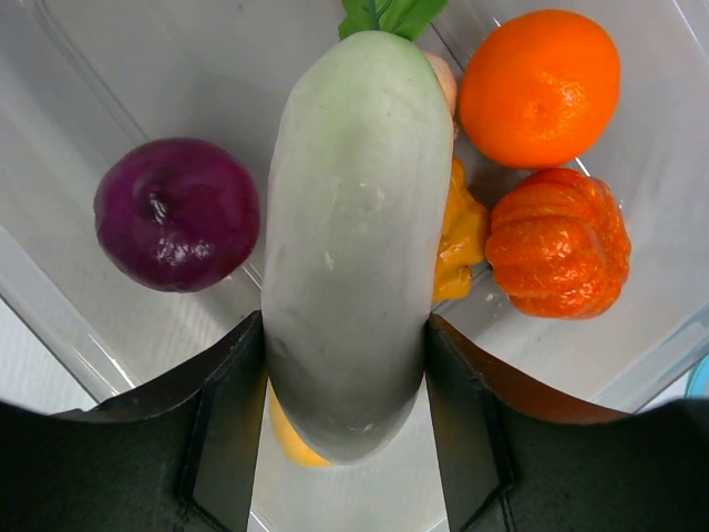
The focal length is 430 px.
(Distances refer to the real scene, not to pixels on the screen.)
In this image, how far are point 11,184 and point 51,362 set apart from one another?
107 millimetres

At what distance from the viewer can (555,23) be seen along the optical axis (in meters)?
0.204

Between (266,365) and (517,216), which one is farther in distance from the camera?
(517,216)

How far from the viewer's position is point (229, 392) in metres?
0.100

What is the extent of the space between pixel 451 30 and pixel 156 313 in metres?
0.249

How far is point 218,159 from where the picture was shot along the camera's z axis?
8.37 inches

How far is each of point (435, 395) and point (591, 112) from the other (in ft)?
0.525

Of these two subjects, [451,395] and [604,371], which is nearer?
[451,395]

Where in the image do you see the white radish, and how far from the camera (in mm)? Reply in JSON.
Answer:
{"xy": [349, 222], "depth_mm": 114}

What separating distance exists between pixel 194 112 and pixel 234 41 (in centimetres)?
4.8

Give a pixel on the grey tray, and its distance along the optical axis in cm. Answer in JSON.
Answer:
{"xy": [123, 67], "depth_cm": 24.9}

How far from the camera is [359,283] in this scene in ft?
0.385

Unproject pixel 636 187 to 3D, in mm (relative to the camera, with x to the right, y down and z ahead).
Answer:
(187, -55, 285)

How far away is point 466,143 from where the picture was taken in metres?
0.270

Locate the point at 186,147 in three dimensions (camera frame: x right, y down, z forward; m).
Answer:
(-0.082, -0.059, 0.208)

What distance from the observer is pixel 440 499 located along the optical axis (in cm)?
28.8

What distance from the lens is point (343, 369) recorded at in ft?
0.401

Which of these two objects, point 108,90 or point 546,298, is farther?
point 108,90

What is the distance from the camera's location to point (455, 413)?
11.1 cm
